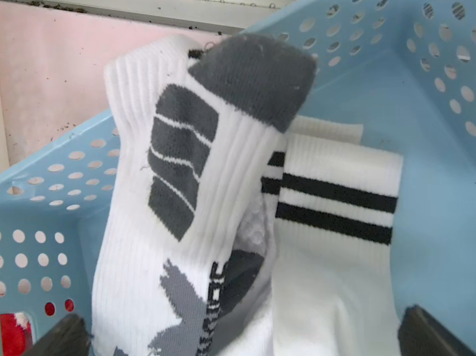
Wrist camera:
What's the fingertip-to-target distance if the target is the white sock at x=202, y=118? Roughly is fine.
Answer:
3 inches
